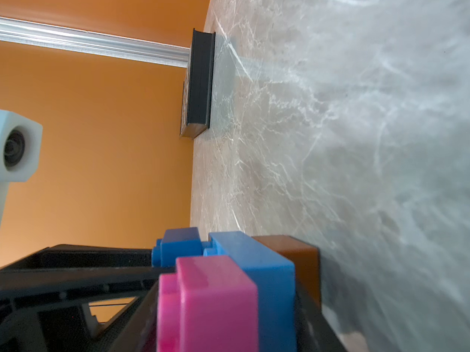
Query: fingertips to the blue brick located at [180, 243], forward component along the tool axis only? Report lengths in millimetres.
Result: ~33 millimeters.
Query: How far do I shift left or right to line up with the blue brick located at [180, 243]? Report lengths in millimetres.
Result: 26 millimeters left.
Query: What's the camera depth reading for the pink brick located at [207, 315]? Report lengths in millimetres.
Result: ~62 millimeters.
